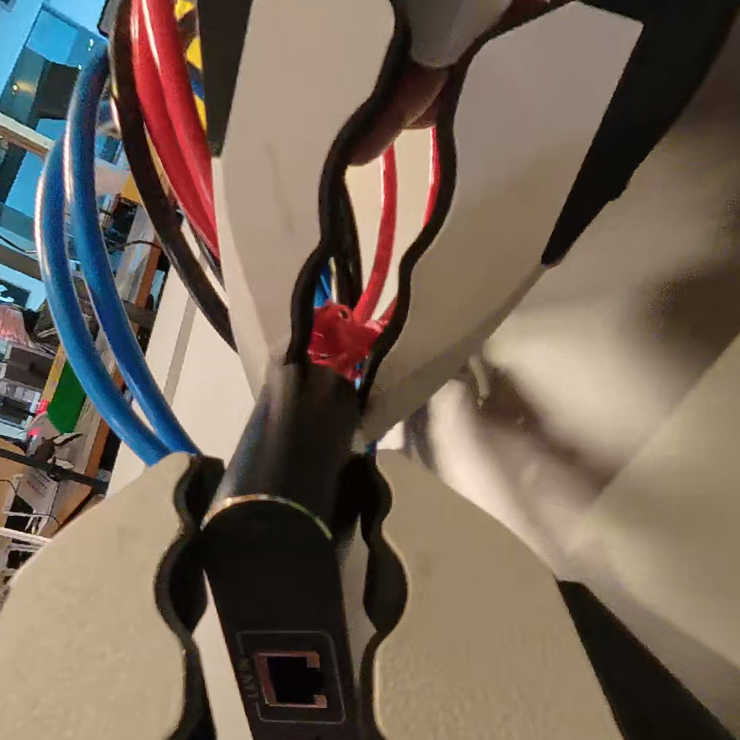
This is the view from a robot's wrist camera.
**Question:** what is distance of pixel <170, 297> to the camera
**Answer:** 76.6 cm

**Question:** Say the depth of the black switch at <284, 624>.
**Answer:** 10.2 cm

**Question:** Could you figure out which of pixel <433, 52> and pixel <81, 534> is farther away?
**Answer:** pixel <433, 52>

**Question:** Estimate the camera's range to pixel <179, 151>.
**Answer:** 16.5 cm

